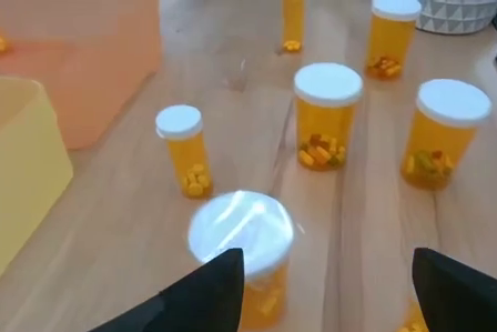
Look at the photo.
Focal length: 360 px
Estimate the camera's range to the small bottle seen at (328, 82).
Answer:
23.2 cm
Camera view: the white cap seen at (242, 221) left or right of the gripper?
Answer:
left
What depth does the camera see the white cap seen at (242, 221) at?
Answer:
15.6 cm
am I lined up on the small bottle seen at (328, 82) to within 3 cm
(yes/no)
Answer:
no
